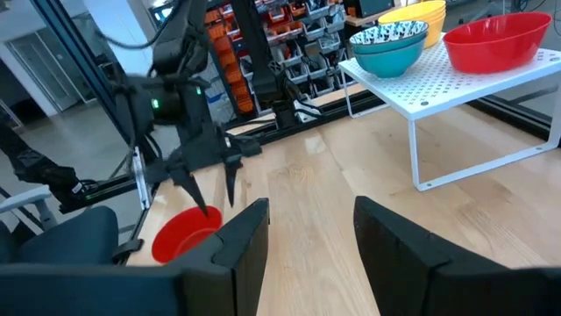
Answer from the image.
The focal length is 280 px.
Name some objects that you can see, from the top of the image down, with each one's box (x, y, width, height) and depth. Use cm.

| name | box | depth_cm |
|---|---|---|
| gray storage bin | [305, 2, 25, 18] | 211.2 |
| gray storage bin | [325, 5, 20, 28] | 211.7 |
| red bowl | [444, 12, 108, 62] | 34.1 |
| gray storage bin | [304, 18, 21, 23] | 220.7 |
| teal bowl | [350, 21, 79, 33] | 48.7 |
| gray storage bin | [318, 32, 23, 22] | 223.7 |
| teal bowl | [355, 36, 71, 42] | 43.5 |
| orange storage bin | [214, 36, 18, 17] | 267.8 |
| orange storage bin | [218, 51, 18, 17] | 274.3 |
| gray storage bin | [306, 54, 22, 25] | 236.0 |
| orange storage bin | [224, 62, 18, 21] | 279.8 |

